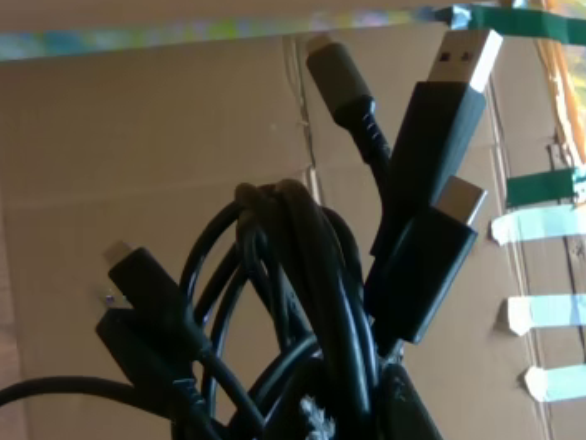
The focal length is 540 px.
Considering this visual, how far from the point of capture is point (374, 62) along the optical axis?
824 mm

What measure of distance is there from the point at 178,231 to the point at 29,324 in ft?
0.78

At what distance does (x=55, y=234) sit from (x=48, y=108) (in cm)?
18.4

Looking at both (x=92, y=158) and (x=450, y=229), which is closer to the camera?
(x=450, y=229)

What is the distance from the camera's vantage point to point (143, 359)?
145mm

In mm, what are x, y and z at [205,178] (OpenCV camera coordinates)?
(-127, -62, 820)

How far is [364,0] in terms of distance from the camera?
30.69 inches

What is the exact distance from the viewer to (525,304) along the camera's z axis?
813mm

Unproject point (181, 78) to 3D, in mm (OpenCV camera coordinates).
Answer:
(-164, -212, 826)

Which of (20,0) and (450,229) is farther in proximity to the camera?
(20,0)

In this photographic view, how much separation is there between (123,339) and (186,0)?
26.38 inches

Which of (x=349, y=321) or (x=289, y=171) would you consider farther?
(x=289, y=171)

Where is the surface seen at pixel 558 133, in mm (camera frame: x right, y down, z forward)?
(431, -140, 823)

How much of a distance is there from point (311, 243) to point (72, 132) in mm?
799

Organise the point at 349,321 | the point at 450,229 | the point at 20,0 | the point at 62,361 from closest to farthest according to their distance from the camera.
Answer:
1. the point at 349,321
2. the point at 450,229
3. the point at 20,0
4. the point at 62,361

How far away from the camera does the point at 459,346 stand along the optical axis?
0.81 m

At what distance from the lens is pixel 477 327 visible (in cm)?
81.2

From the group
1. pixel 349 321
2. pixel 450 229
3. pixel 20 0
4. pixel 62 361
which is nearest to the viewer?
pixel 349 321

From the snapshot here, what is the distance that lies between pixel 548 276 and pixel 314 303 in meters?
0.83

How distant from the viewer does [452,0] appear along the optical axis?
80.7 centimetres

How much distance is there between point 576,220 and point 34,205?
821mm

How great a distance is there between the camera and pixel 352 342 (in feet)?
0.30

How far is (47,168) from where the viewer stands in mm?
821
